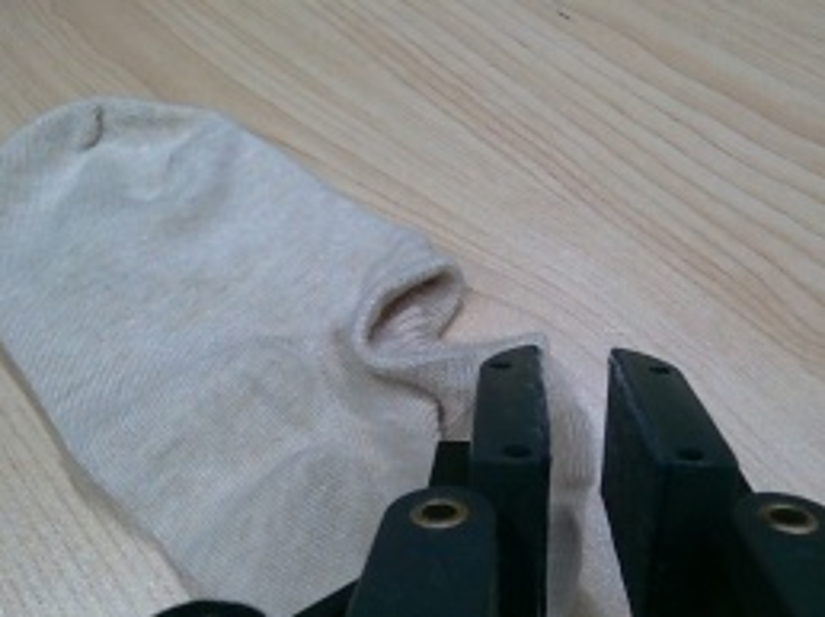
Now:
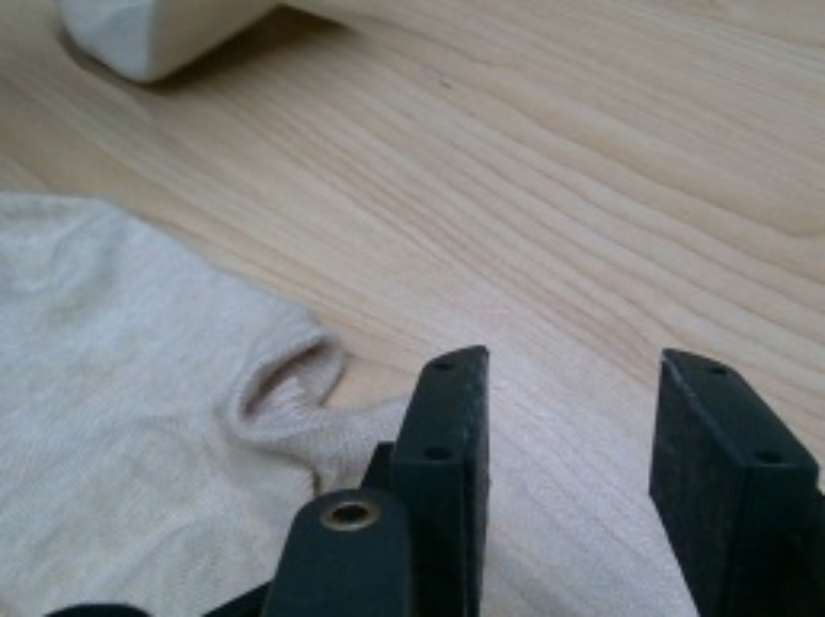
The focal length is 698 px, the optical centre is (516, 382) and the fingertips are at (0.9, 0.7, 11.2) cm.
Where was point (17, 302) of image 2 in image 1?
[133, 209]
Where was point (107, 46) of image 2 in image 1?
out of view
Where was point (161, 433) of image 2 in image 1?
[280, 352]
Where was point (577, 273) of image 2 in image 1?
[705, 221]
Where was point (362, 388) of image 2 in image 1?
[480, 323]
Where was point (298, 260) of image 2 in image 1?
[413, 187]
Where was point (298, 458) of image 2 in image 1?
[424, 390]
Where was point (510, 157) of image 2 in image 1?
[634, 95]
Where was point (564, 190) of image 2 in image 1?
[691, 134]
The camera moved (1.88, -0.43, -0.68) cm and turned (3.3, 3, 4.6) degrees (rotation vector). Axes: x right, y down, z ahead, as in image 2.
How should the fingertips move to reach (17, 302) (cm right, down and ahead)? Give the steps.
In image 1: (133, 209)
Lens distortion: small
With the camera's turn undone = (133, 209) rotated by (-3.3, -3, -4.6) degrees = (77, 280)
Shift in x = 77 - 17 = 60 px
Pixels from centre = 77 - 516 = -439 px
Depth = (focal length * move right - pixels from centre * move ahead) / shift = (698 * 1.88 - (-439) * (-0.68)) / 60 = (1312.24 - 298.52) / 60 = 1013.72 / 60 = 16.9 cm
Right of the camera ≈ -12.3 cm
Down from the camera ≈ -2.0 cm
From the fingertips = (right, down, depth) - fingertips = (-12.3, -2.0, 16.9) - (0.9, 0.7, 11.2) = (-13.2, -2.7, 5.7) cm
Would the fingertips close on that exact spot? no
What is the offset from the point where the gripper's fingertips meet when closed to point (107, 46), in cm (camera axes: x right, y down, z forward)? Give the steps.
In image 1: out of view, so can't triangulate
Estimated depth ≈ 23.7 cm
Right of the camera ≈ -14.1 cm
Down from the camera ≈ -11.6 cm
From the fingertips = (right, down, depth) - fingertips = (-14.1, -11.6, 23.7) - (0.9, 0.7, 11.2) = (-15.0, -12.3, 12.5) cm
Would the fingertips close on that exact spot? no
